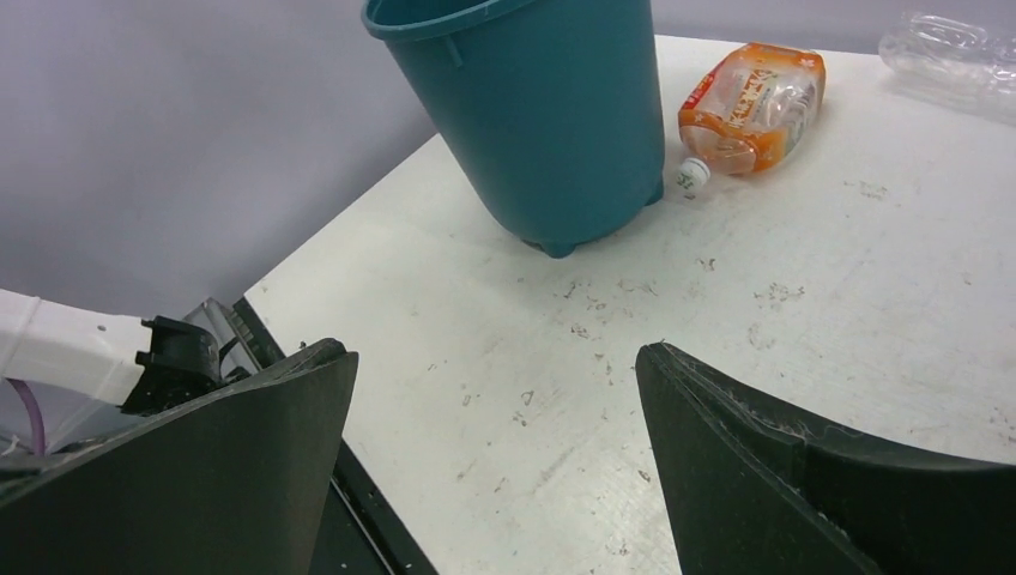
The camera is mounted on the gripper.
Operator: If this picture were projected onto a translucent screen, which side would the orange bottle at (749,110) be on for someone watching from behind it: right or left?
Robot: left
Operator: Is the orange bottle at (749,110) closer to the image's left edge than to its right edge?
Robot: no
